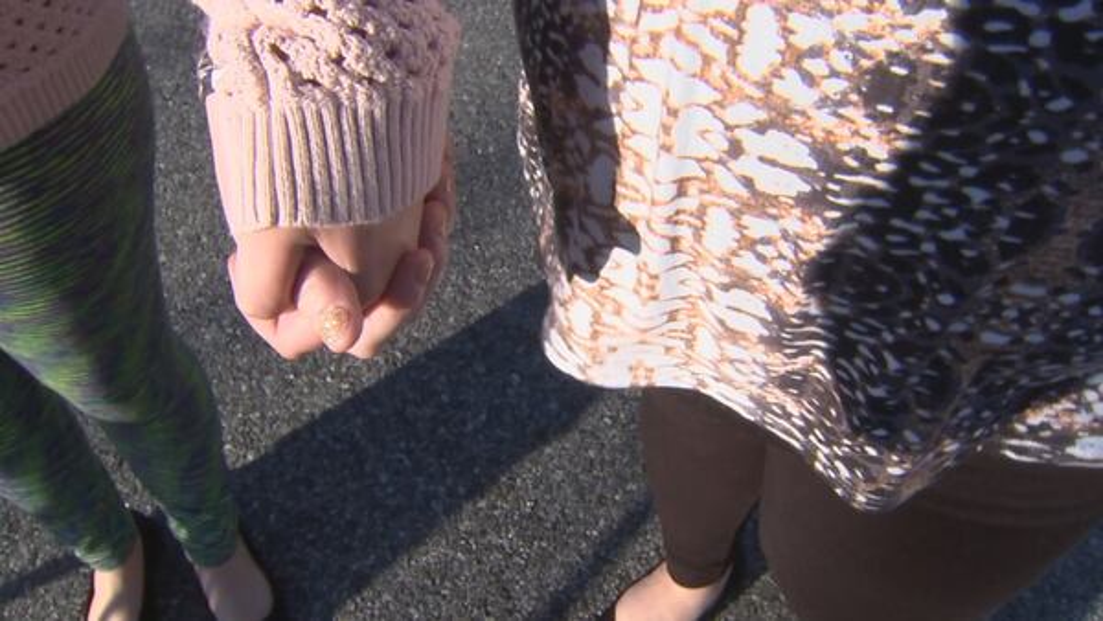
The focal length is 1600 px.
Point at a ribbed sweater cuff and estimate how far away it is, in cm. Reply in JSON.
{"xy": [328, 157], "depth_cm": 69.0}
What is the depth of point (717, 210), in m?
0.720
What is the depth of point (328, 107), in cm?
68.3
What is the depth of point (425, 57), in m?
0.712
